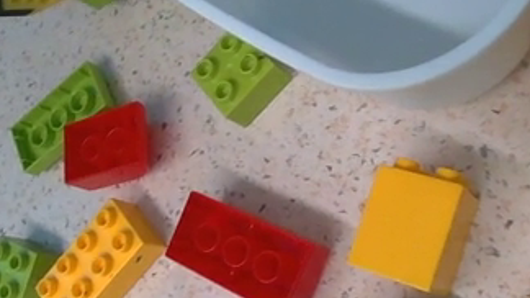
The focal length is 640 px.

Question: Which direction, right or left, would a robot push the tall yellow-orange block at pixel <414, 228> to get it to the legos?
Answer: left

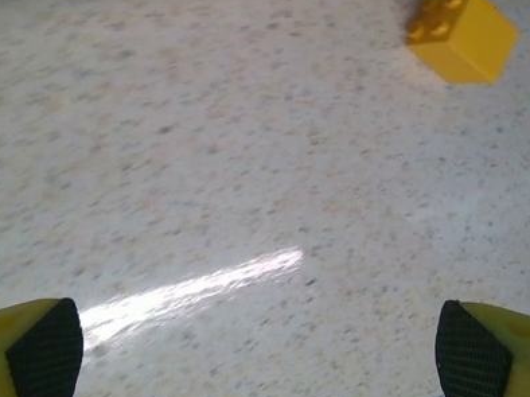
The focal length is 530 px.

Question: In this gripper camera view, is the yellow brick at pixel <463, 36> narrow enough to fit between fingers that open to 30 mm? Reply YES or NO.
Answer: NO

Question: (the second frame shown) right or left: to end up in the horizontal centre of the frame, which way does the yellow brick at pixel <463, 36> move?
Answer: left

